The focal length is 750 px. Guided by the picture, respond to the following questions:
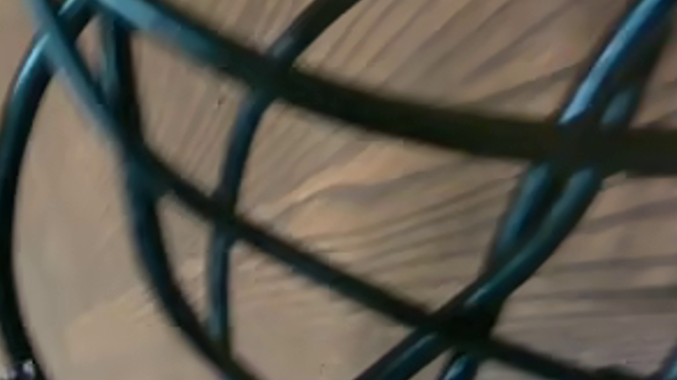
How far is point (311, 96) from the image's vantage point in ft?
0.273

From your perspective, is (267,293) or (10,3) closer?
(267,293)

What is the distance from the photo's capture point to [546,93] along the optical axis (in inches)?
7.03

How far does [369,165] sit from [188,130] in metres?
0.141

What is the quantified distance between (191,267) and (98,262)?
0.239 m

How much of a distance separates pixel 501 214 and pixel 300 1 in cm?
9.7

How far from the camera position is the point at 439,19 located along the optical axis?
0.198 meters

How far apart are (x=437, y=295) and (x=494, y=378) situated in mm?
27

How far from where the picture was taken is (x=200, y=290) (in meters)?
0.398

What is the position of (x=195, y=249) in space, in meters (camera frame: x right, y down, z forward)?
(-0.074, 0.031, 0.389)

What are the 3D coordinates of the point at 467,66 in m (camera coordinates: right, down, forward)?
(0.031, -0.031, 0.195)

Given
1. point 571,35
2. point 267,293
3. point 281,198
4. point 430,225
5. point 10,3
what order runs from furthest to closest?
point 10,3, point 267,293, point 281,198, point 430,225, point 571,35

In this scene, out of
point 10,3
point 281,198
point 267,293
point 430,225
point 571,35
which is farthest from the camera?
point 10,3

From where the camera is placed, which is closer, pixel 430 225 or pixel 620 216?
pixel 620 216

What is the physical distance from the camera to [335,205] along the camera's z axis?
26.3 cm

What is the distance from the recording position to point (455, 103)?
202 mm

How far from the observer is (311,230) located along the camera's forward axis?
0.281 m

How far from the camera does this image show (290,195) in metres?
0.288

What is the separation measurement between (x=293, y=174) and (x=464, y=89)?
99 mm

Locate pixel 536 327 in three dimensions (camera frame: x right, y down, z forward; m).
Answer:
(0.047, 0.034, 0.202)

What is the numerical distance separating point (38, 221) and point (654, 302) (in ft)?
2.443

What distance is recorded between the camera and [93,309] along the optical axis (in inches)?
26.33
